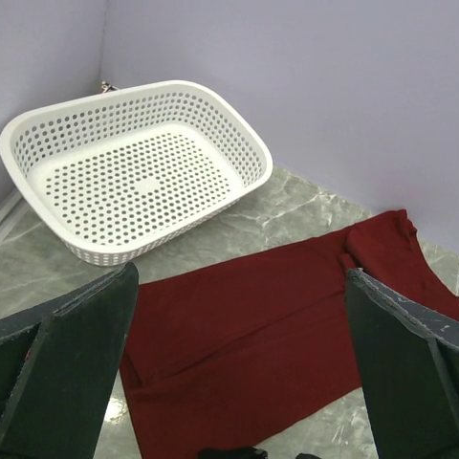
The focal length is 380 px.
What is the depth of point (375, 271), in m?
0.68
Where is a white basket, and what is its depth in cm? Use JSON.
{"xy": [47, 153], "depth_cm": 53.0}
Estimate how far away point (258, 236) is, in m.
0.63
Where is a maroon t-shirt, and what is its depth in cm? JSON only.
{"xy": [256, 326], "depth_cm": 53.3}
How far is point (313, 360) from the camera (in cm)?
54.0
